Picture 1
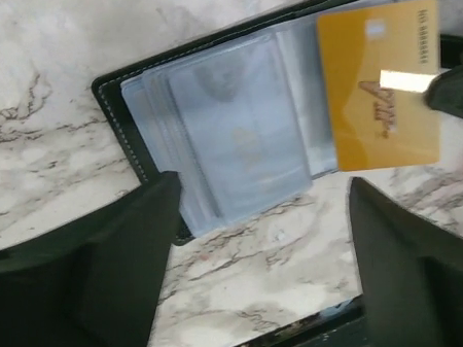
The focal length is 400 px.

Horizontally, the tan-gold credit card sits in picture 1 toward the right.
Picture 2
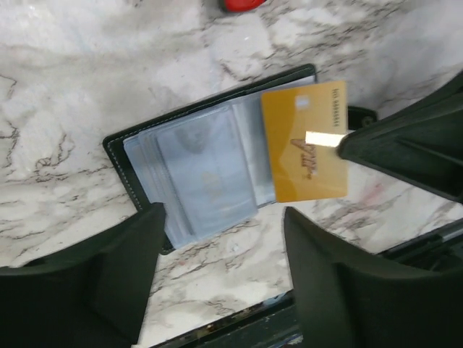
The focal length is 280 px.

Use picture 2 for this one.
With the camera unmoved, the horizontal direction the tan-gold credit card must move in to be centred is left.
